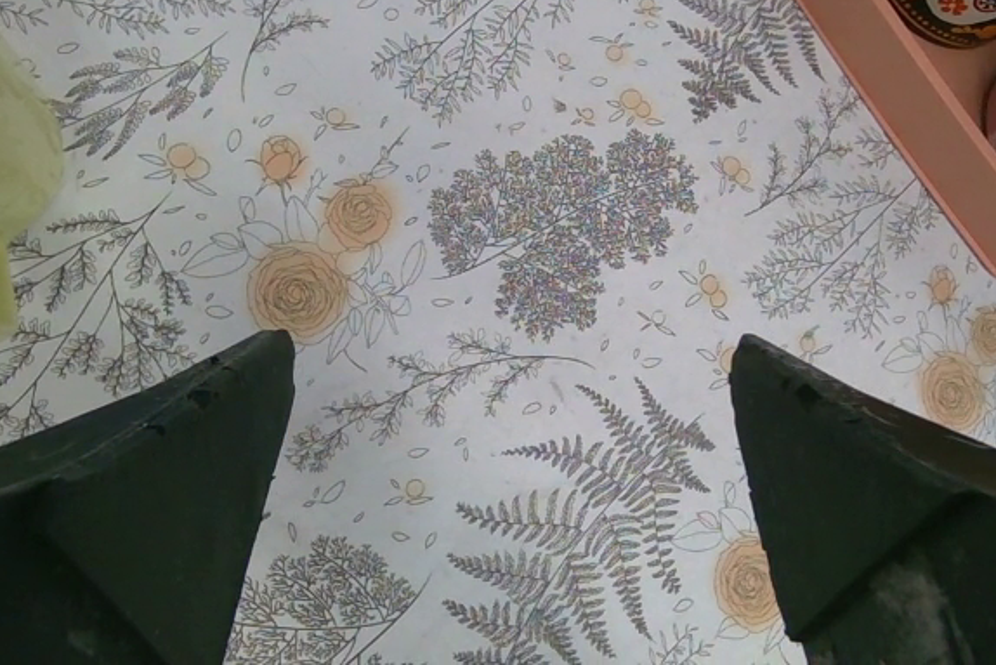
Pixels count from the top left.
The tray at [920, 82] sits 0.316 m from the gripper's fingertips.
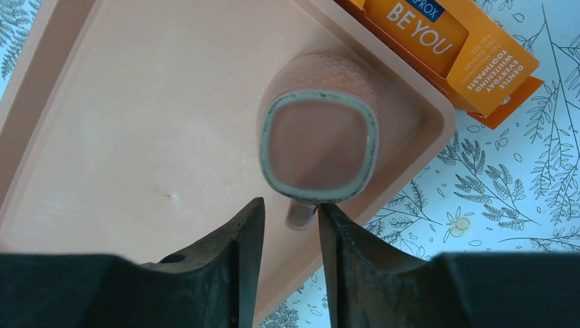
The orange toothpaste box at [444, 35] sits 0.125 m from the gripper's fingertips.
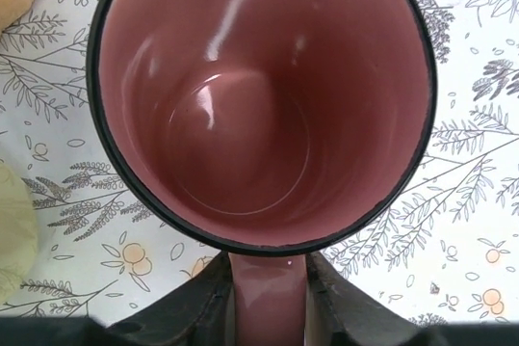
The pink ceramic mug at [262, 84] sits 0.061 m from the gripper's fingertips.
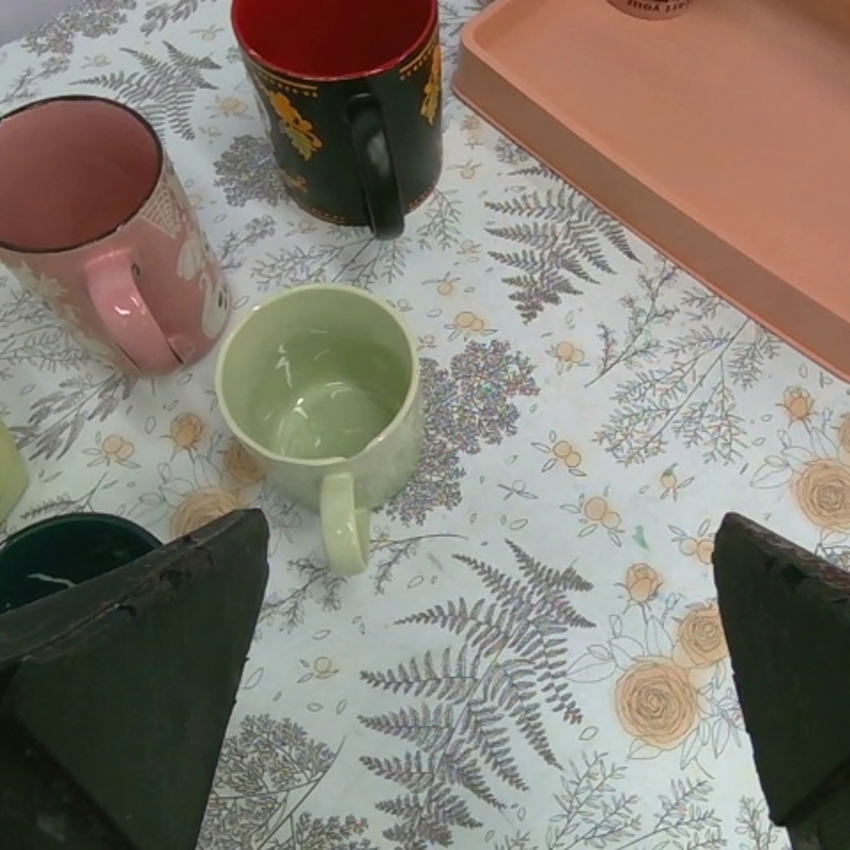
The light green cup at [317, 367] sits 0.263 m from the gripper's fingertips.
